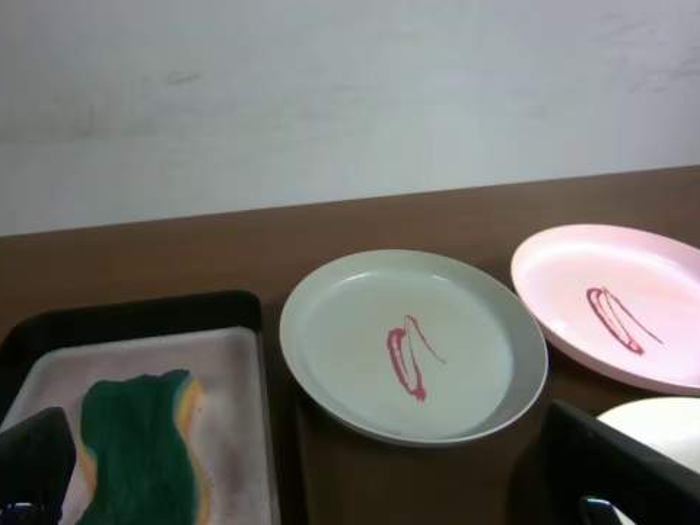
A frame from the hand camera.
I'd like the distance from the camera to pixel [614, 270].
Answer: Around 44.0 cm
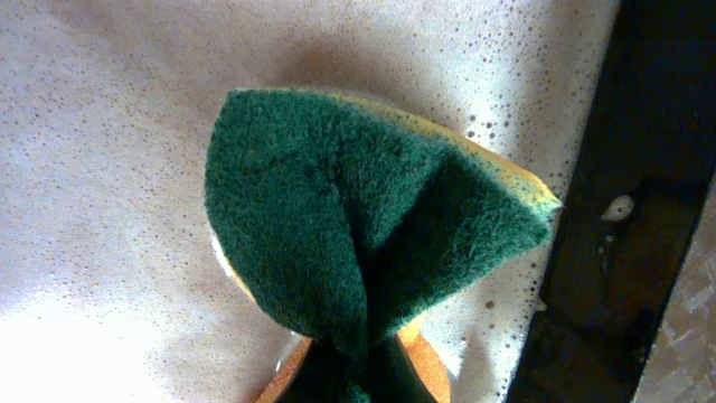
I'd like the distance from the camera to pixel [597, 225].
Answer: Around 11.8 cm
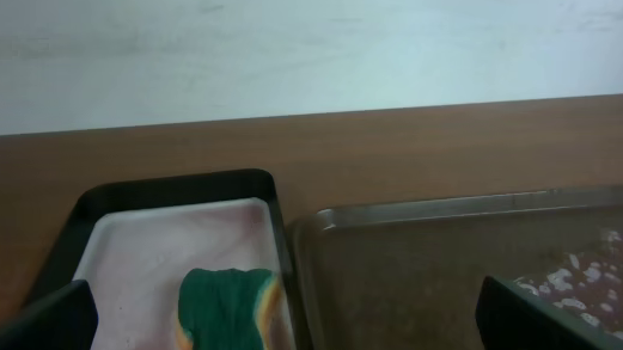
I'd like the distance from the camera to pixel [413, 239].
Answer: Around 36.8 cm
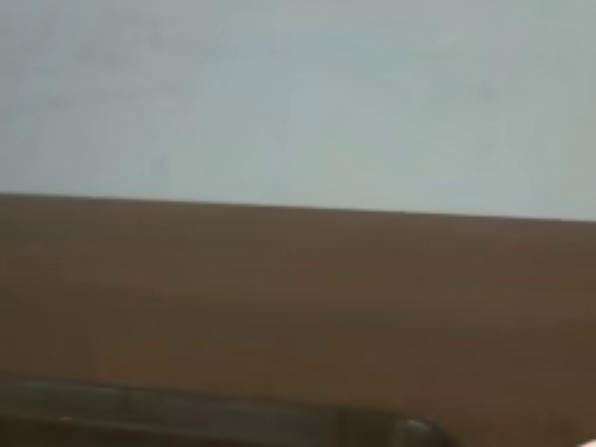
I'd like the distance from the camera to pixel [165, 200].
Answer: Around 72.2 cm
